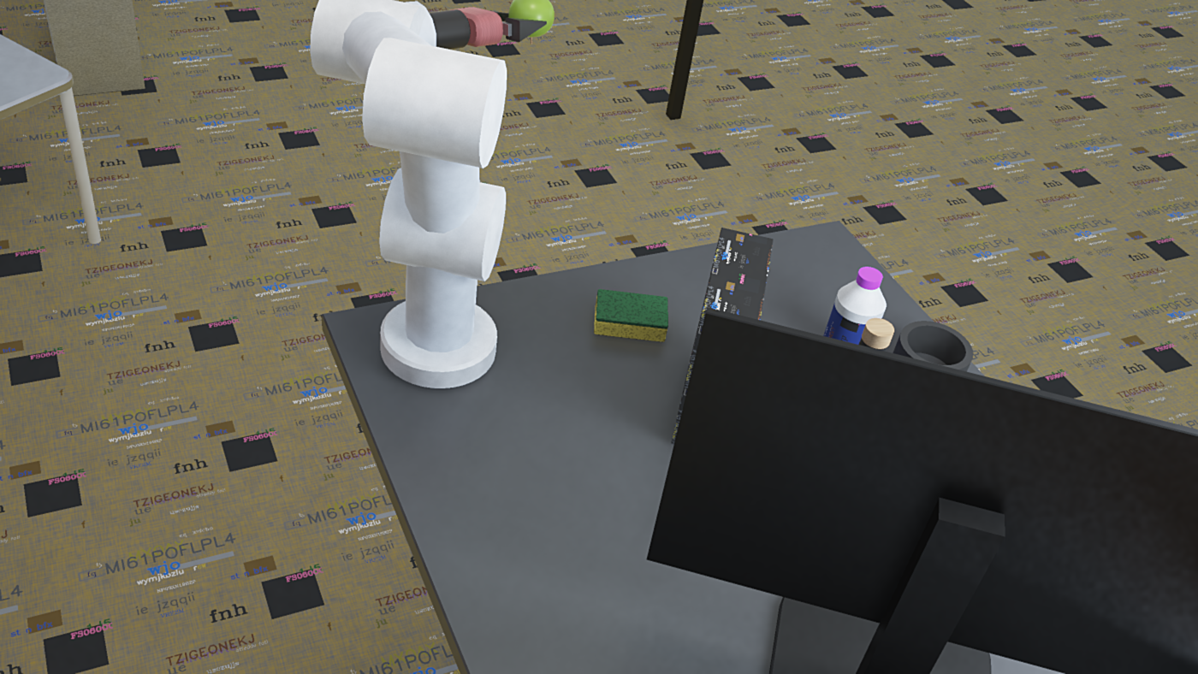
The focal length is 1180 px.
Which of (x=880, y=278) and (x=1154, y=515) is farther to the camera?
(x=880, y=278)

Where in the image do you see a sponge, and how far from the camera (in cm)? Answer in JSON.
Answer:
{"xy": [631, 316], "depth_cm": 151.8}

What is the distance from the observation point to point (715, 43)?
4160mm

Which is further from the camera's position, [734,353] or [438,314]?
[438,314]

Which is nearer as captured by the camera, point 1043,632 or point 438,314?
point 1043,632

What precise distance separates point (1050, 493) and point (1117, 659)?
220 millimetres

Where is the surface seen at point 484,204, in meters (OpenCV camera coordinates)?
(-0.125, -0.144, 1.291)

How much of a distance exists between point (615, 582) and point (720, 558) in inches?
6.42

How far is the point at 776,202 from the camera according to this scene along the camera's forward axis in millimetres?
3454

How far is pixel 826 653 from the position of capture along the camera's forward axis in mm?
1191

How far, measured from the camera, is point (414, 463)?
132.5cm

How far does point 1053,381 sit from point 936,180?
89.7 centimetres

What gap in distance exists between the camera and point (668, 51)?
4069 millimetres

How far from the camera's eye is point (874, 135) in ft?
12.51

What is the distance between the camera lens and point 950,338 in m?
1.55

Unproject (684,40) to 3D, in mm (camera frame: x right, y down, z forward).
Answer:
(257, -888, 3543)

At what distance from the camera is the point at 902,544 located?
3.430 feet

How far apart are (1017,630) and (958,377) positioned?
1.004 feet
